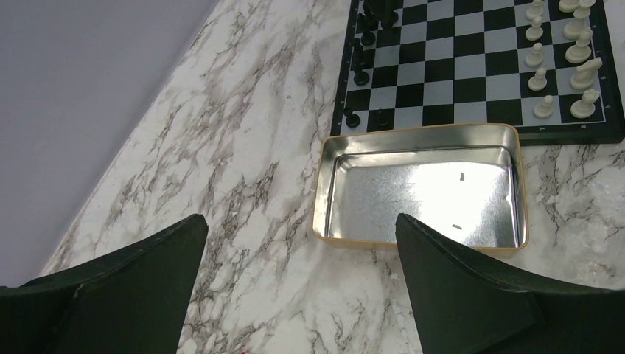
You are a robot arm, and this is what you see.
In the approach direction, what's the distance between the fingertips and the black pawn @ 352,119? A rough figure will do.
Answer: Roughly 0.22 m
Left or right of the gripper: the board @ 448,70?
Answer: Right
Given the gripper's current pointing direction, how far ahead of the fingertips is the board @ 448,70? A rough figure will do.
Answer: Roughly 0.25 m
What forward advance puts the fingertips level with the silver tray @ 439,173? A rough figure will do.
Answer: Roughly 0.14 m
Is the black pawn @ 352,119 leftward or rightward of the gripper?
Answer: Right
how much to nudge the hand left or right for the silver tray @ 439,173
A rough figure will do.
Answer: Right: 0.14 m
